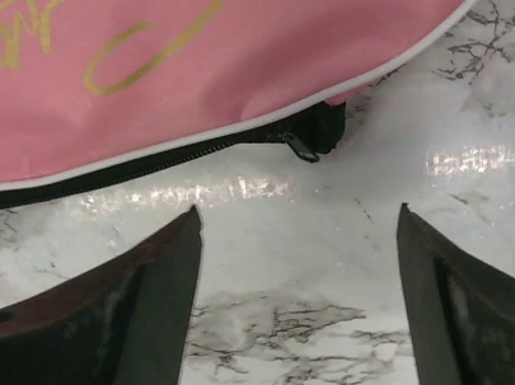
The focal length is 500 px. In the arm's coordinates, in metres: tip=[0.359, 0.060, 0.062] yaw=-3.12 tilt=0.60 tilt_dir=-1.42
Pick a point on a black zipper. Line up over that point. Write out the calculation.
Black zipper: pixel (313, 131)
Going straight down, the gripper lands at: (313, 174)
Gap right in the picture ≈ 0.001 m
Gap up in the picture ≈ 0.019 m
Picture right, in the arm's axes = (cos(yaw), sin(yaw)) = (cos(-3.12), sin(-3.12)) = (-1.000, -0.022)
Picture up, in the arm's axes = (-sin(yaw), cos(yaw)) = (0.022, -1.000)
Move = gap right × picture right + gap up × picture up = 0.001 × (-1.000, -0.022) + 0.019 × (0.022, -1.000) = (-0.001, -0.019) m
New position = tip + move = (0.359, 0.060) + (-0.001, -0.019) = (0.358, 0.041) m
Distance to move = √((-0.001)² + (-0.019)²) = 0.019 m
Lined up already (within 0.02 m)? 0.019 < 0.02, so yes
